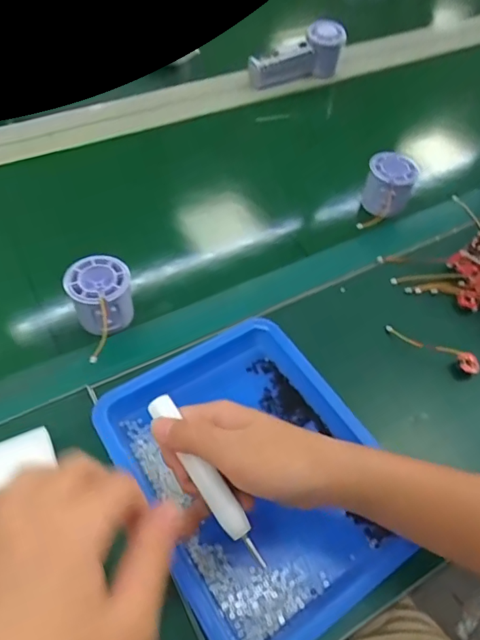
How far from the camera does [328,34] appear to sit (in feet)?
2.371

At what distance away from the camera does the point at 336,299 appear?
0.672 meters

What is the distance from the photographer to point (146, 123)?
2.467 ft

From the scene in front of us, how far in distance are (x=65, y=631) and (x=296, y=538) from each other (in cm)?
20.9

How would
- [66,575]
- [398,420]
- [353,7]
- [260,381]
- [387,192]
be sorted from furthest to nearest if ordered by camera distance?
[353,7], [398,420], [387,192], [260,381], [66,575]

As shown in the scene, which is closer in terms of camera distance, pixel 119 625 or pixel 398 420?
pixel 119 625

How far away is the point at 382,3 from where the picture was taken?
1268mm

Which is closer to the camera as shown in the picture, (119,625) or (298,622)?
(119,625)

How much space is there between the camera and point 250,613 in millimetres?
319

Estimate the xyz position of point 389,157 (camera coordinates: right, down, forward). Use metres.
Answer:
(0.174, -0.189, 0.564)

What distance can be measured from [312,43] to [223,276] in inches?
17.66

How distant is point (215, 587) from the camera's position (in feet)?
1.073

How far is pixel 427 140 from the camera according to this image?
2582 mm

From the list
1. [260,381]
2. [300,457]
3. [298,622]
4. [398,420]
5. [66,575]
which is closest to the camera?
[66,575]

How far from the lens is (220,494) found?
0.288 meters

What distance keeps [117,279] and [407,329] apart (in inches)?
14.11

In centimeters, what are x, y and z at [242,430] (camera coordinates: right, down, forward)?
(0.1, 6.4, 28.3)

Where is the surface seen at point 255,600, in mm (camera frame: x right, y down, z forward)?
(10, 187, 324)

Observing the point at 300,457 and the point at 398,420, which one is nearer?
the point at 300,457

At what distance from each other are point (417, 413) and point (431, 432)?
2.8 centimetres

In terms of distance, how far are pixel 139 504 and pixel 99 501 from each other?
17 millimetres

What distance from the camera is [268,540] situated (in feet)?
1.130

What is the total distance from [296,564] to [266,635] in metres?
0.047
